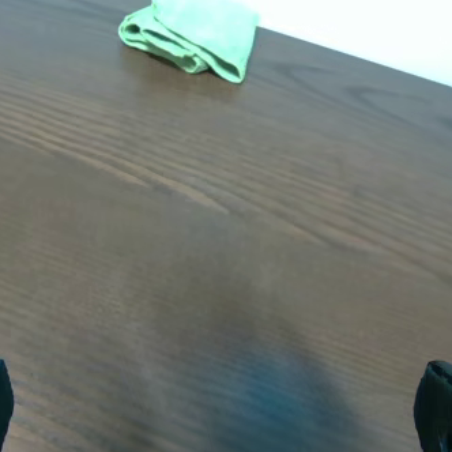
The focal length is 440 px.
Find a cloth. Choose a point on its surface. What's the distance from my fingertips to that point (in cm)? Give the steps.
Where the fingertips would meet: at (206, 383), depth ≈ 9.5 cm
Cloth: at (194, 27), depth ≈ 43.9 cm
Ahead = object depth - fingertip depth = 43.9 - 9.5 = 34.4 cm
Right of the fingertips ≈ -1.6 cm
Down from the fingertips ≈ -23.2 cm
Straight-line distance = √(ahead² + right² + down²) = √(34.4² + (-1.6)² + (-23.2)²) = 41.5 cm
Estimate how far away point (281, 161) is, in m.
0.378
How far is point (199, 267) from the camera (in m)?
0.283
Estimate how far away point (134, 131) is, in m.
0.366
